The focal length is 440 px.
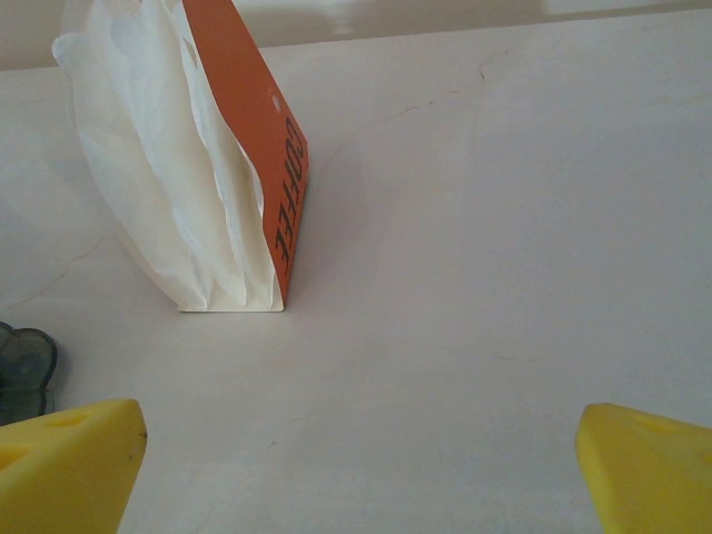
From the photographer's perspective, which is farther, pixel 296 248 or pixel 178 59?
pixel 296 248

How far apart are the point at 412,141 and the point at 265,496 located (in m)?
0.215

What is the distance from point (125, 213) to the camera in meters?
0.182

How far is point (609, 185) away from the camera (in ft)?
0.755

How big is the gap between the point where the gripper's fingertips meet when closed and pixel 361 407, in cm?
8.1

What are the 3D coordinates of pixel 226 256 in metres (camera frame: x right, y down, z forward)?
(-0.054, -0.005, 0.186)

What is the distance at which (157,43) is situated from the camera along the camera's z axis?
0.160 meters

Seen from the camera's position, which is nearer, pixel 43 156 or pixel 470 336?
pixel 470 336

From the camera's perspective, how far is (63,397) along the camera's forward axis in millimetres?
194

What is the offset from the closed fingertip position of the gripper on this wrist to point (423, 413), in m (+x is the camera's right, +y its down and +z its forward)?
(0.025, 0.023, 0.074)

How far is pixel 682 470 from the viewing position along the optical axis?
0.065 metres

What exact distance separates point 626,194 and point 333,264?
156mm

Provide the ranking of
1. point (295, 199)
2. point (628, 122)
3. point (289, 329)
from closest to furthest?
point (289, 329)
point (295, 199)
point (628, 122)

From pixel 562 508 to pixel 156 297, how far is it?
200 mm

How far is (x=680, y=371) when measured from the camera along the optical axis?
0.164m

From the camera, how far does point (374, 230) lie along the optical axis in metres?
0.233

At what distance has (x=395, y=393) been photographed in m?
0.174

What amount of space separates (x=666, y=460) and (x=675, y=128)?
255 millimetres

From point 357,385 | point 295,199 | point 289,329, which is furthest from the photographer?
point 295,199

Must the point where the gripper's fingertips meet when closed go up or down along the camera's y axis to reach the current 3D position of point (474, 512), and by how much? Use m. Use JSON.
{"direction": "down", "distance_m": 0.048}

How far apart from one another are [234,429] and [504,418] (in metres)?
0.105

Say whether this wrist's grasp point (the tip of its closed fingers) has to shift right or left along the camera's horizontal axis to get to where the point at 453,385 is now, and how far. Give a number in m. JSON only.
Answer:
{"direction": "right", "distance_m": 0.038}

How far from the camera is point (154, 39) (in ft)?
0.526

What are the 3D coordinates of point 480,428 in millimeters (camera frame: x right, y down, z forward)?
(47, 60, 161)

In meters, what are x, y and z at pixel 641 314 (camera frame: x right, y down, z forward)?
(0.120, 0.020, 0.181)

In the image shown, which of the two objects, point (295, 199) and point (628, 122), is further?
point (628, 122)
